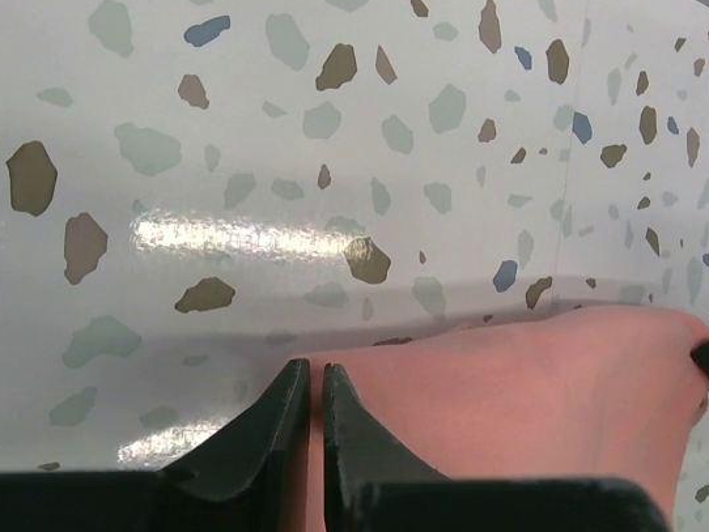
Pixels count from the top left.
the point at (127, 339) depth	158 mm
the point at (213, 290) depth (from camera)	169 mm
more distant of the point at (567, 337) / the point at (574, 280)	the point at (574, 280)
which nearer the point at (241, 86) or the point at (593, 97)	the point at (241, 86)
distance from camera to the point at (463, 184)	214 mm
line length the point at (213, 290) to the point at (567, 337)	135 mm
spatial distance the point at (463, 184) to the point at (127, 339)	141 mm
